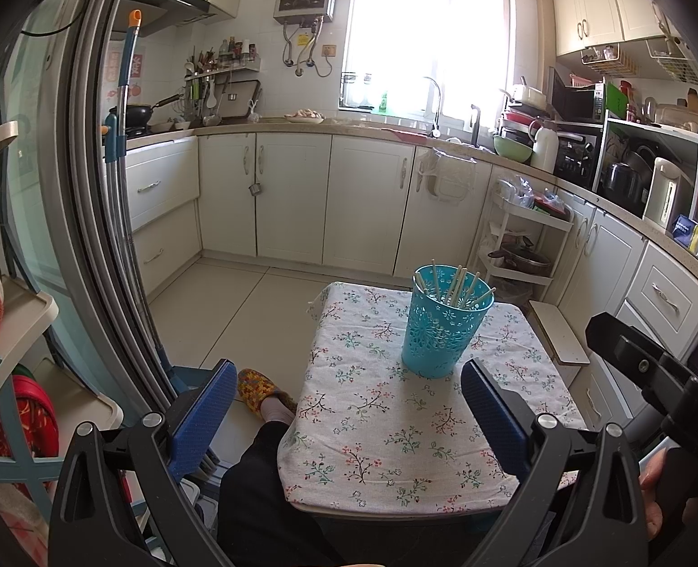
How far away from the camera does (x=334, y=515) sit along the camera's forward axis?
0.240 metres

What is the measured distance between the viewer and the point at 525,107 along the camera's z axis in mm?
1067

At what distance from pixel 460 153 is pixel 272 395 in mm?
1188

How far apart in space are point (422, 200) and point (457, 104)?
87.1cm

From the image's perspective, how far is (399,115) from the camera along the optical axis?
59.15 inches

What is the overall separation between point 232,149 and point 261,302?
2.494 ft

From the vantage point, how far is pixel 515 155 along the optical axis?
3.498 ft

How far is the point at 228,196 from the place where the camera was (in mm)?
1281

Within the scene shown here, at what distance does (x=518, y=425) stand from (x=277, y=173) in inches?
52.36

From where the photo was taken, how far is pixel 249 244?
4.679 ft

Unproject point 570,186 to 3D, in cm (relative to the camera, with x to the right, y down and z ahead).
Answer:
(101.0, -44.1, 90.6)

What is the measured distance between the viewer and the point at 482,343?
52.2cm

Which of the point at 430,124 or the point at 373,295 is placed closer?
the point at 373,295

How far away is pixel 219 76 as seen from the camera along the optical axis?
126.0cm

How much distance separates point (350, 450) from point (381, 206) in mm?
1098

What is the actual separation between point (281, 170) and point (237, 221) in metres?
0.369

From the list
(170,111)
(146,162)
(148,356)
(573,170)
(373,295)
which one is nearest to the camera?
(148,356)

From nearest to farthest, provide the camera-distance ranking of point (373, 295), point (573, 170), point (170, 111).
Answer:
point (373, 295), point (573, 170), point (170, 111)

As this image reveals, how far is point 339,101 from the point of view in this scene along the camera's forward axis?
1456 millimetres

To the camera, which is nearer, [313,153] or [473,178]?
[473,178]

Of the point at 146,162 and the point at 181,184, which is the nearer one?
the point at 146,162

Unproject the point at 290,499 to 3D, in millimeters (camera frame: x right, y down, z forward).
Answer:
(-67, 250, 245)

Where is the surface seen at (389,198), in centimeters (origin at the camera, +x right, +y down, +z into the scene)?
(18.6, -38.5, 121.5)
